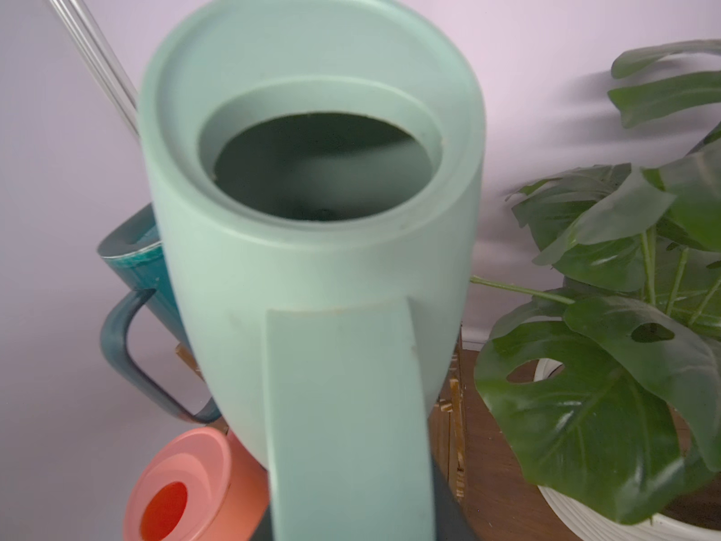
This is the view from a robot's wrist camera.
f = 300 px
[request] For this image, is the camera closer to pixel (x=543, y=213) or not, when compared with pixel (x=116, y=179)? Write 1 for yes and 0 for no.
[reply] 1
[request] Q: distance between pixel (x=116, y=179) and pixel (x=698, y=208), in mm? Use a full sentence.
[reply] Pixel (x=116, y=179) and pixel (x=698, y=208) sit about 678 mm from each other.
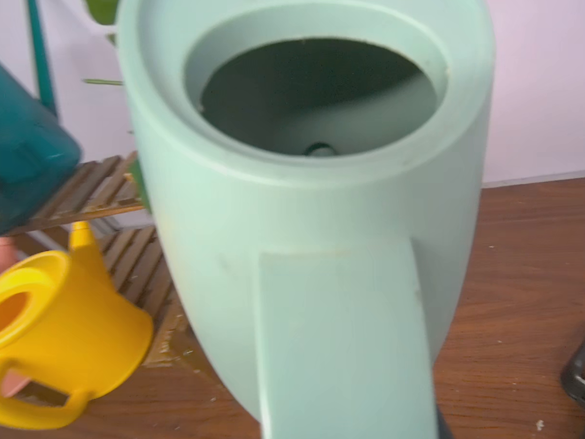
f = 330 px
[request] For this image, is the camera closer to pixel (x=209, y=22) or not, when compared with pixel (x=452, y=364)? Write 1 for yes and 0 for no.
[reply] 1
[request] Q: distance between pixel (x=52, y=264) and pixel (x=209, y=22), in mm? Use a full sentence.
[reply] Pixel (x=52, y=264) and pixel (x=209, y=22) sit about 350 mm from each other.
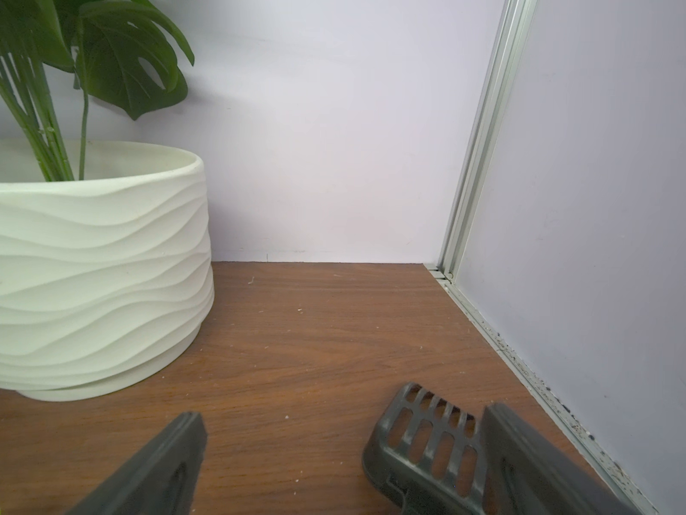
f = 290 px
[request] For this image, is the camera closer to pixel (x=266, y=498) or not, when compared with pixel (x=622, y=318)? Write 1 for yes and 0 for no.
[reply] 1
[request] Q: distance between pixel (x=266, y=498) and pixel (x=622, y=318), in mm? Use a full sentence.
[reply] Pixel (x=266, y=498) and pixel (x=622, y=318) sit about 344 mm from each other.
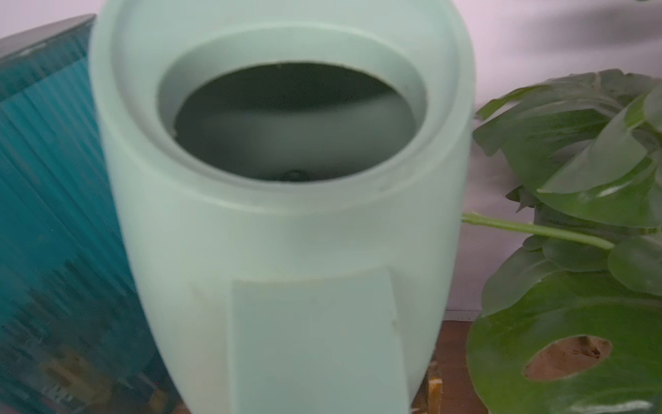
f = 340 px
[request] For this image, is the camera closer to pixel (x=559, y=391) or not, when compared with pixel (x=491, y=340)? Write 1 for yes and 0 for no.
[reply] 1
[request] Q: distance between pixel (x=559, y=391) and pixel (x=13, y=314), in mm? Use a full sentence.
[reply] Pixel (x=559, y=391) and pixel (x=13, y=314) sit about 226 mm from each other.
